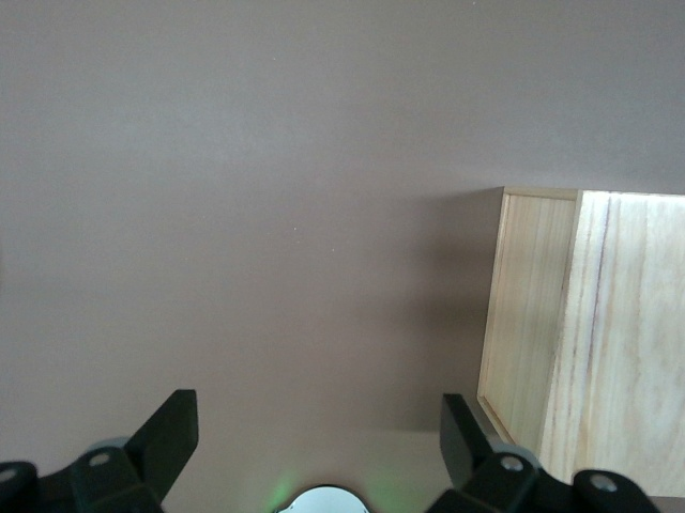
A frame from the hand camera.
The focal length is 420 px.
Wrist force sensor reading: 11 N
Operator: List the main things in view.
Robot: Wooden box, two black gripper fingers, white rounded object, plain greyish surface
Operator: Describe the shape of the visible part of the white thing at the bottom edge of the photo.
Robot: A rounded dome
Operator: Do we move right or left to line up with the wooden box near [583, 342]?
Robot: Right
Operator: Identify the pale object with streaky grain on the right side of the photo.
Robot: It is a wooden box.
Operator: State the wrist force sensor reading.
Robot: 11 N
